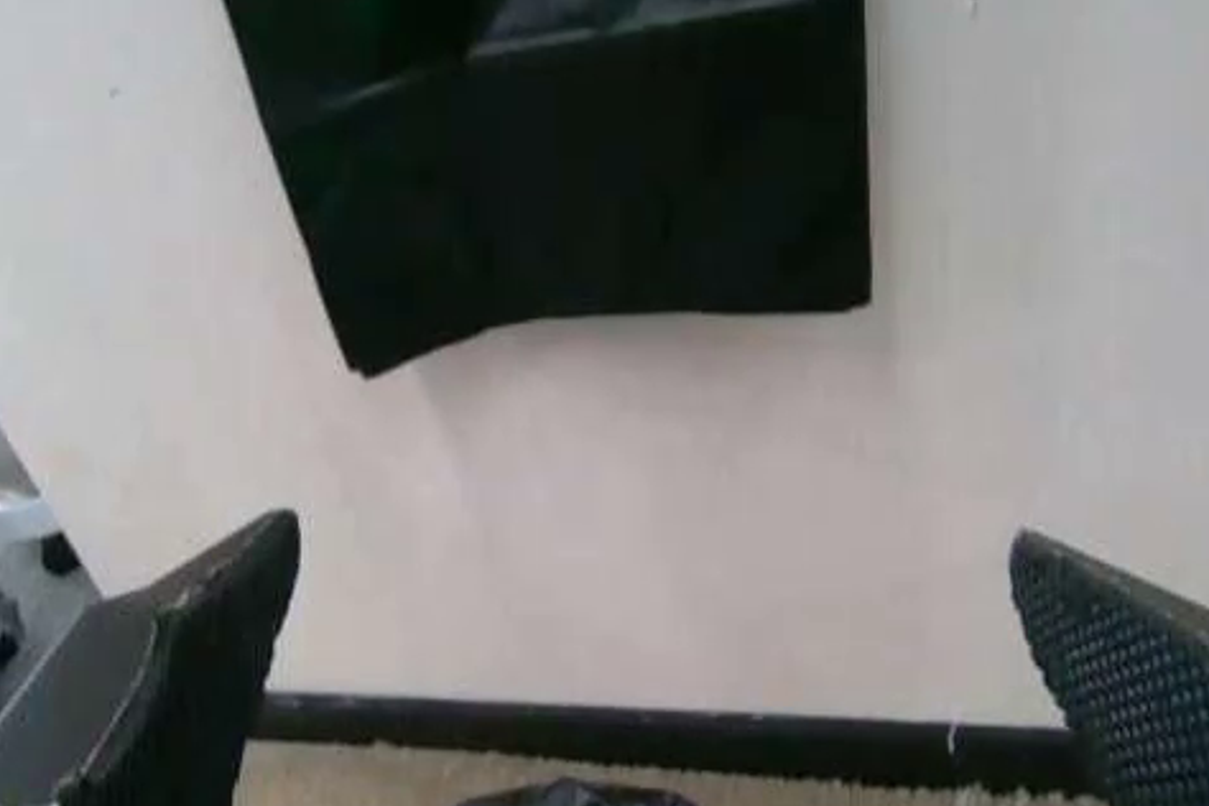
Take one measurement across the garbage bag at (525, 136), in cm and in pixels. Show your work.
Physical size: about 30.4 cm
Edge pixels: (272, 143), (863, 128)
Size in pixels = sqrt((863 - 272)^2 + (143 - 128)^2) = 591 px
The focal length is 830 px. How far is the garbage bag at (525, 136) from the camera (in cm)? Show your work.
Depth = focal length * physical size / size in pixels = 830 * 30.4 / 591 = 42.7 cm
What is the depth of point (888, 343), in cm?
47.7
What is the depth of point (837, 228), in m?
0.396
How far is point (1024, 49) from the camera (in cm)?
38.2
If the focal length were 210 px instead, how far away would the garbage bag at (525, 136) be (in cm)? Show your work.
Depth = focal length * physical size / size in pixels = 210 * 30.4 / 591 = 10.8 cm
